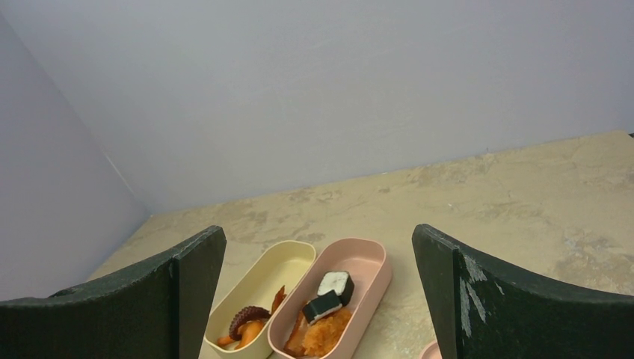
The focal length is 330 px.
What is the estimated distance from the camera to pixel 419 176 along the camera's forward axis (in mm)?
631

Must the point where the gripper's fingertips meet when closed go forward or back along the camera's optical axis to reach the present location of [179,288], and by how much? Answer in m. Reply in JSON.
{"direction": "back", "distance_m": 0.048}

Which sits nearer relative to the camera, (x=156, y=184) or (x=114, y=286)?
(x=114, y=286)

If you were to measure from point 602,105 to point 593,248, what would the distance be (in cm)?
29.2

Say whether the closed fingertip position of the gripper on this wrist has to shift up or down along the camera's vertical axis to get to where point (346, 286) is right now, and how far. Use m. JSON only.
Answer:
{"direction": "down", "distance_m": 0.108}

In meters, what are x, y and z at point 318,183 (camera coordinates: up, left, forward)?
(0.001, 0.010, 0.749)

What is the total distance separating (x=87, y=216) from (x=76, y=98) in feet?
0.97

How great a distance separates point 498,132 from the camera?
0.59 metres

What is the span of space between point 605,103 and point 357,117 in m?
0.41

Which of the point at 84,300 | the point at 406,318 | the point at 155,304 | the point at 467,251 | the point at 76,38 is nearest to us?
the point at 84,300

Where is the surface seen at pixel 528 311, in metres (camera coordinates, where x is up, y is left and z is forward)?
(-0.028, -0.044, 0.069)

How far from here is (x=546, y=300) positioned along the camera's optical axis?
65 mm

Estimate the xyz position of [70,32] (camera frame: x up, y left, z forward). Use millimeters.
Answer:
(331, 552, 701)

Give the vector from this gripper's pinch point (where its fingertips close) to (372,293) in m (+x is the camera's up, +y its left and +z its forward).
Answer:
(-0.108, -0.063, 0.250)

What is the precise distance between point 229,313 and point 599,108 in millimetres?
671

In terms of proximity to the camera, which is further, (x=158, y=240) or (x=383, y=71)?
(x=158, y=240)

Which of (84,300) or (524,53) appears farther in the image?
(524,53)

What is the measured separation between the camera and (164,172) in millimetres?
852

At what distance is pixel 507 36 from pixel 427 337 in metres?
0.47

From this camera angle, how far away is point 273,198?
0.77 metres

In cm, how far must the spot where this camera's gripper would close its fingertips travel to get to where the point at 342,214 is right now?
47.1

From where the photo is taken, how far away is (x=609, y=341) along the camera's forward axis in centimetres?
5.2

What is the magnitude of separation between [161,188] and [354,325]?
723 millimetres

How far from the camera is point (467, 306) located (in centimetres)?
9.7

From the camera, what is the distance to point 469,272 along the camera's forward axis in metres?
0.10

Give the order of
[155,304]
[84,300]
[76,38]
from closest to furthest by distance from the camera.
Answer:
[84,300], [155,304], [76,38]

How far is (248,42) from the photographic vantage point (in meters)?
0.62
